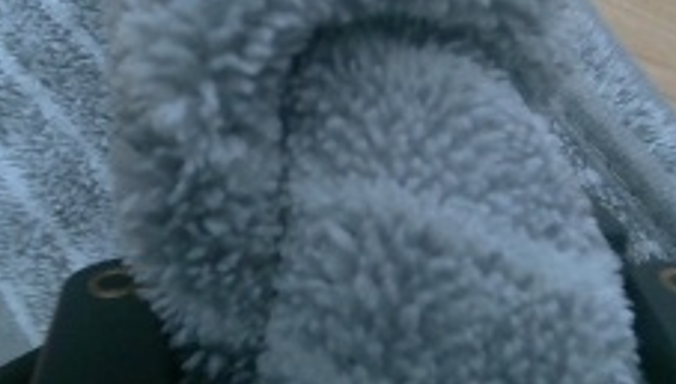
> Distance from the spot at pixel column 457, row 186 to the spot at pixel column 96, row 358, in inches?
It comes to 1.6 in.
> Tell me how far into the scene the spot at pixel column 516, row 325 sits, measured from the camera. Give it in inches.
I'd estimate 2.6 in.
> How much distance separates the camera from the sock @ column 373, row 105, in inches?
I'd say 2.8 in.
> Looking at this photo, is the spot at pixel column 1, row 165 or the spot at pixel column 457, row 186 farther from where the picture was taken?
Farther: the spot at pixel column 1, row 165
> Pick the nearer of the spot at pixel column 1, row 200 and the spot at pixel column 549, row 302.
The spot at pixel column 549, row 302 sits closer.
